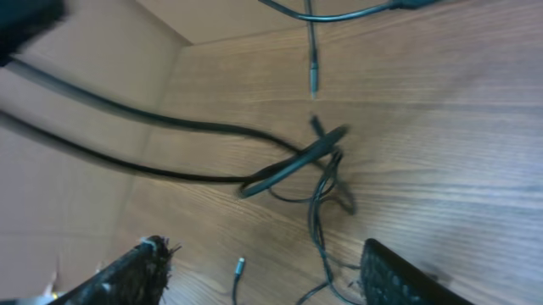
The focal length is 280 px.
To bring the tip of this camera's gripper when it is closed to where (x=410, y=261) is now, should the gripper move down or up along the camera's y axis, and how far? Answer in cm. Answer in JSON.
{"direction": "down", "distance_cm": 10.5}

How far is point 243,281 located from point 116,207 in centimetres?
50.2

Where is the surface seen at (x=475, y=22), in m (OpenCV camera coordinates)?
(0.290, -0.181, 0.383)

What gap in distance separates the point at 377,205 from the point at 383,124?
0.122 meters

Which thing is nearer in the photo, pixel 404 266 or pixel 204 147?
pixel 404 266

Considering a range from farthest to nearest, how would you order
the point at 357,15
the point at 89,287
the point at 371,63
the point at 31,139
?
the point at 31,139 → the point at 357,15 → the point at 371,63 → the point at 89,287

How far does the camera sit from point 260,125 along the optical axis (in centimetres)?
56.5

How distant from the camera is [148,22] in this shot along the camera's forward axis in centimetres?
77.5

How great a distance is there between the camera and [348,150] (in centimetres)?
43.9

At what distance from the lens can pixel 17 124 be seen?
59.8 cm

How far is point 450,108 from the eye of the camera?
37.1 centimetres

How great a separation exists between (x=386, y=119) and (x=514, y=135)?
0.150 metres

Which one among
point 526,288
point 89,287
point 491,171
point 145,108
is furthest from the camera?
point 145,108

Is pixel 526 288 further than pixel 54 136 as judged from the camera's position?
No

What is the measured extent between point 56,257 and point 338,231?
0.716 m

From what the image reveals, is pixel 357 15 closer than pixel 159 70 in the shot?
Yes

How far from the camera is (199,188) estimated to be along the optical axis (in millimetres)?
619

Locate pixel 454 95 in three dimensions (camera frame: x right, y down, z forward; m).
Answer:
(0.253, -0.077, 0.373)

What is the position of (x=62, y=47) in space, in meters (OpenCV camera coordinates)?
(-0.481, -0.243, 0.634)

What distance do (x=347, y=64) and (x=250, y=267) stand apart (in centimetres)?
39.6

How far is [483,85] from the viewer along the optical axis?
1.169 ft

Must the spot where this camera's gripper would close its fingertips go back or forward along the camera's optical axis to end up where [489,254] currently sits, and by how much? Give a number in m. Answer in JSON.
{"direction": "forward", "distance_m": 0.211}

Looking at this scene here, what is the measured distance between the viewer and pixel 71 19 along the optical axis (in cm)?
64.1

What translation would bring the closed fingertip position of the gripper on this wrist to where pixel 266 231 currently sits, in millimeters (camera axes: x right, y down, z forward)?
(-4, 107, 389)

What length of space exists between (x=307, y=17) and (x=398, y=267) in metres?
0.558

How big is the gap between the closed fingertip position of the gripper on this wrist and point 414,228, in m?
0.328

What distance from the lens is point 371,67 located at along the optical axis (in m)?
0.457
